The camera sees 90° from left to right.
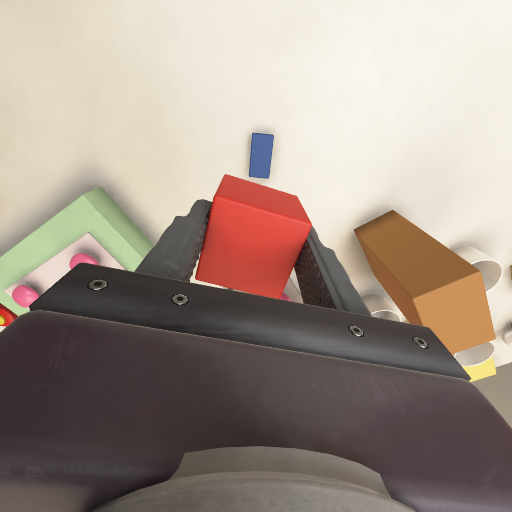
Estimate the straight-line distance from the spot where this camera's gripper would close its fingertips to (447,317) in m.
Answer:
0.306

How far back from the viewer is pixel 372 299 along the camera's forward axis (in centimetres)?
56.6

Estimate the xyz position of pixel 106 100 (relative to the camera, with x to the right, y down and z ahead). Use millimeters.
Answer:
(-234, -244, 402)

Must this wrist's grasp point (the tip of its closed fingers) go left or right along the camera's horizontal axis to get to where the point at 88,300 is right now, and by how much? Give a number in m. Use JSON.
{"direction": "left", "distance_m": 0.037}

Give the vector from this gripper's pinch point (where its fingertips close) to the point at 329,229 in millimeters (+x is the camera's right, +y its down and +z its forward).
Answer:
(148, -32, 325)

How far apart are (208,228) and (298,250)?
56 mm

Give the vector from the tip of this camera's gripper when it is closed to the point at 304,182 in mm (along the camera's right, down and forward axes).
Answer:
(90, -112, 280)

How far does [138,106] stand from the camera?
1.333ft

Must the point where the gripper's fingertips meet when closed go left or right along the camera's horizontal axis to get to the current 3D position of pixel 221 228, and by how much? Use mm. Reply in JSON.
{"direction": "left", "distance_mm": 18}

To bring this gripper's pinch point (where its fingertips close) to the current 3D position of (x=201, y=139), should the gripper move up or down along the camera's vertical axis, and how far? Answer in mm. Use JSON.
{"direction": "up", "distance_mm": 174}

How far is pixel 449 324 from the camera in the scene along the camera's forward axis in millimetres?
337

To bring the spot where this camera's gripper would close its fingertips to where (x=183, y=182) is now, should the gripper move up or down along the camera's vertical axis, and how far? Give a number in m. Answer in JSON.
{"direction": "up", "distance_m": 0.112}

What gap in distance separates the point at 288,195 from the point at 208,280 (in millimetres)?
87

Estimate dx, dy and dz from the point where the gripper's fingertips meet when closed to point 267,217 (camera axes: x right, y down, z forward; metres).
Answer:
(0.009, -0.001, -0.036)

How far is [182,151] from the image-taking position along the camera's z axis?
439mm

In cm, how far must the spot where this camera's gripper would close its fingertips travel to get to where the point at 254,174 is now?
28.6

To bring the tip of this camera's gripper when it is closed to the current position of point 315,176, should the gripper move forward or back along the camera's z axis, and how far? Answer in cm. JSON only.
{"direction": "forward", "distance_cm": 27.5}

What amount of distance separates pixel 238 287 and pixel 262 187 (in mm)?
76

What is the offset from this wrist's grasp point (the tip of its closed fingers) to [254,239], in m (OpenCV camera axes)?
(0.001, 0.011, -0.029)

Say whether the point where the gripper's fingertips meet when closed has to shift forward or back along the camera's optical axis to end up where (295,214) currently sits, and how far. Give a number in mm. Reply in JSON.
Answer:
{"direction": "back", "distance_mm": 28}
